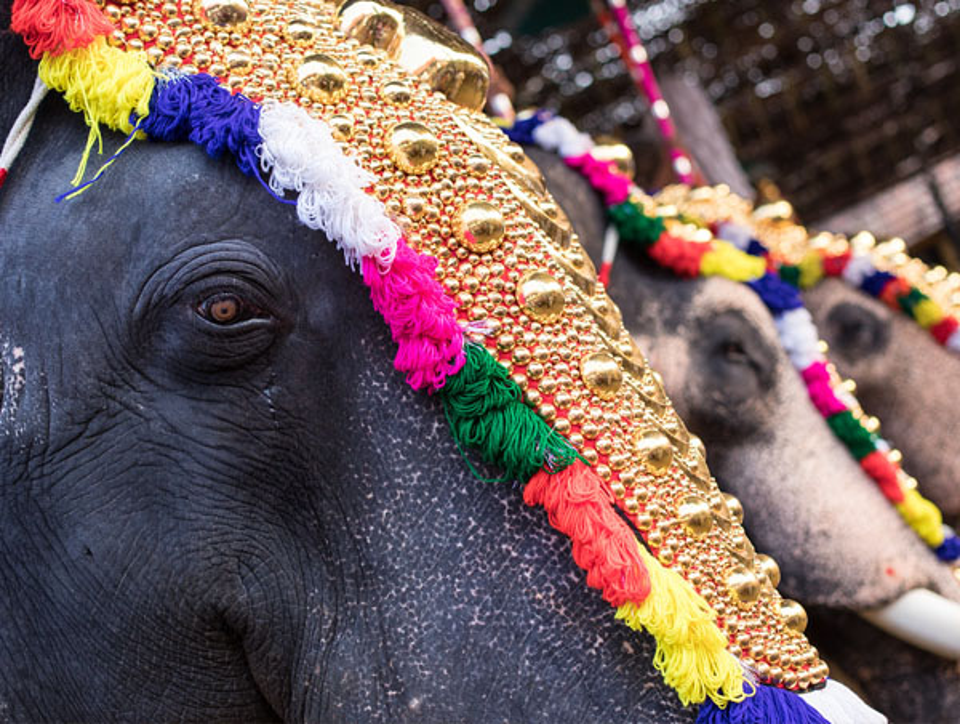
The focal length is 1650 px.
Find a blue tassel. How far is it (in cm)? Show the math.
Location: (205, 119)
Endpoints: (152, 96), (261, 141)
Span in the image = √((261 − 152)² + (141 − 96)²) = 118 px
True span ≈ 9.8 cm
Depth = focal length × true span / span in the image = 1650 × 9.8 / 118 = 137.0 cm
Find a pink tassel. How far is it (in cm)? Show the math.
Location: (416, 317)
Endpoints: (397, 242), (442, 386)
Span in the image = √((442 − 397)² + (386 − 242)²) = 151 px
True span ≈ 12.2 cm
Depth = focal length × true span / span in the image = 1650 × 12.2 / 151 = 133.3 cm
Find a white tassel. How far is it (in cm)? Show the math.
Location: (325, 183)
Endpoints: (264, 104), (389, 265)
Span in the image = √((389 − 264)² + (265 − 104)²) = 204 px
True span ≈ 16.7 cm
Depth = focal length × true span / span in the image = 1650 × 16.7 / 204 = 135.1 cm
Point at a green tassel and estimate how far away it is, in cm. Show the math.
Location: (501, 420)
Endpoints: (456, 374), (551, 471)
Span in the image = √((551 − 456)² + (471 − 374)²) = 136 px
True span ≈ 11.0 cm
Depth = focal length × true span / span in the image = 1650 × 11.0 / 136 = 133.5 cm
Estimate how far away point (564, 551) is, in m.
1.329
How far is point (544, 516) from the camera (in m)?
1.338
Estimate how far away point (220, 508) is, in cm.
134.7
